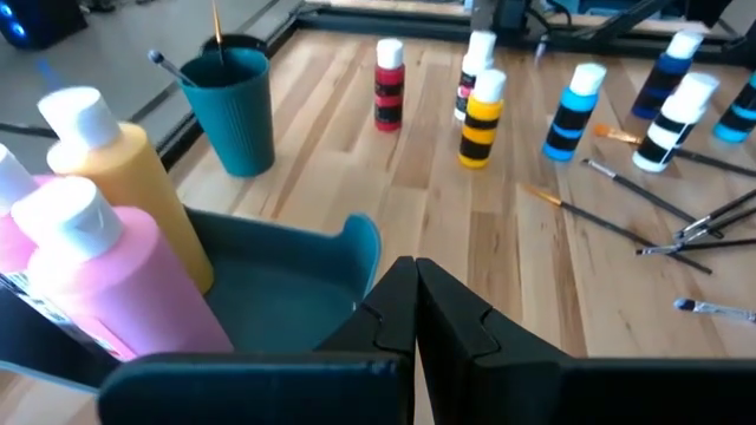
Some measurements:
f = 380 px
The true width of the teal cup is 7 centimeters.
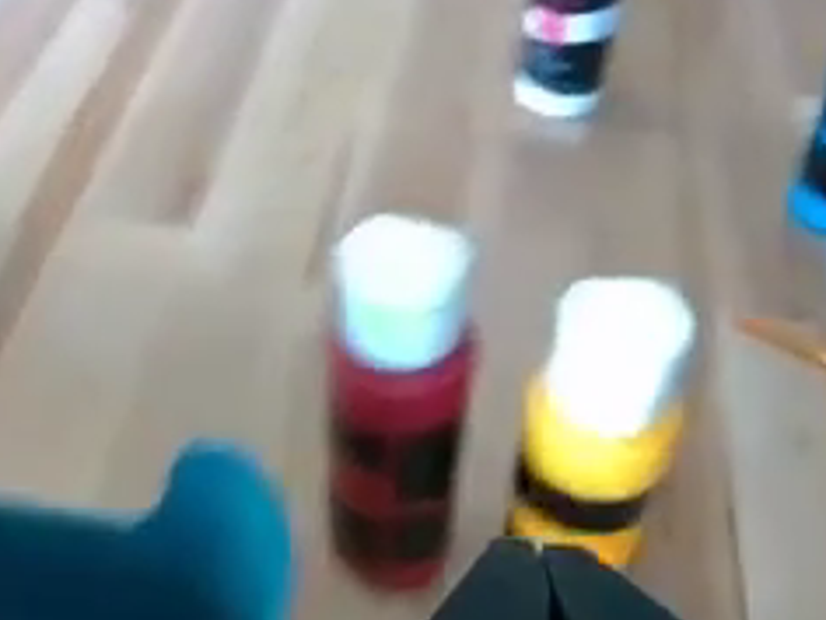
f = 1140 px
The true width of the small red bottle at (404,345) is 3 centimeters.
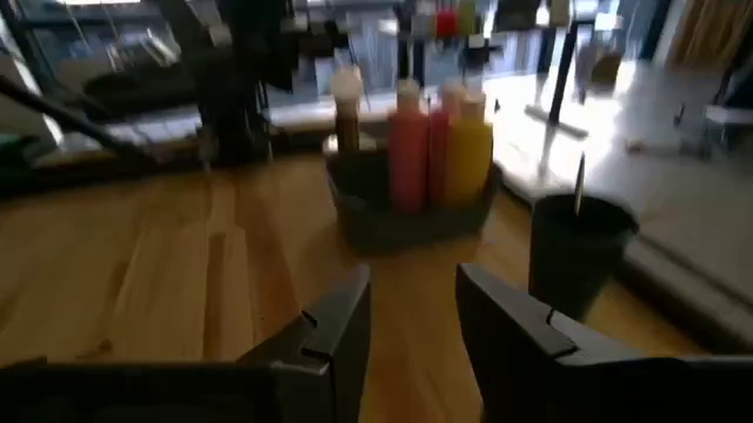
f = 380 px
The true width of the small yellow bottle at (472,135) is 5 centimeters.
